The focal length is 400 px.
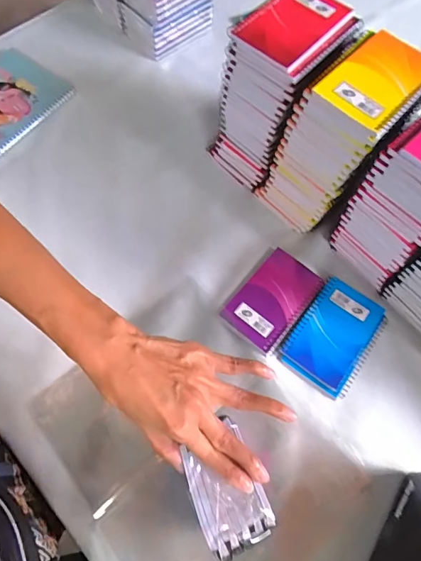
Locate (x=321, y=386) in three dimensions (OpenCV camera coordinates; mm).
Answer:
(137, 130, 494)

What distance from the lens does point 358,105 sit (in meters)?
0.40

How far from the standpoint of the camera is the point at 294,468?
0.46 metres

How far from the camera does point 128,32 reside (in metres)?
0.72

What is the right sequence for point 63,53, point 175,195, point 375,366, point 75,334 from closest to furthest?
point 75,334 → point 375,366 → point 175,195 → point 63,53

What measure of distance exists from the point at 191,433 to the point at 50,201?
446 mm

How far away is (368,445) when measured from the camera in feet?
1.56

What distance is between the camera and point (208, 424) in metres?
0.33

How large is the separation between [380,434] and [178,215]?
399mm

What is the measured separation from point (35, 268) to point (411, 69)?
1.379ft

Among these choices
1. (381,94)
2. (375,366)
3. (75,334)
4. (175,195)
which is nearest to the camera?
(75,334)

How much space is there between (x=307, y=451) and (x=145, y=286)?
0.29 meters

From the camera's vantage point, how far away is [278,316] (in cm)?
52.3

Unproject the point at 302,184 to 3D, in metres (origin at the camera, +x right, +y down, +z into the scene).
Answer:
(0.118, -0.123, 0.515)

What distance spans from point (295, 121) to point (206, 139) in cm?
23.2

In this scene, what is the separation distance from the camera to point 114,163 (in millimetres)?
641

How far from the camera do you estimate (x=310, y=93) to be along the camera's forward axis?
0.41 meters

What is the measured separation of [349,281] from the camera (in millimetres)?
550

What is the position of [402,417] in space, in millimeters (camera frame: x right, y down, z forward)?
(237, 169, 495)

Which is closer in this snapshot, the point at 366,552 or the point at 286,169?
the point at 366,552

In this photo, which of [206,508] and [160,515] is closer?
[206,508]

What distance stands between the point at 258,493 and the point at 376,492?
0.20 meters

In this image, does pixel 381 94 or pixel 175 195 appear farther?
pixel 175 195
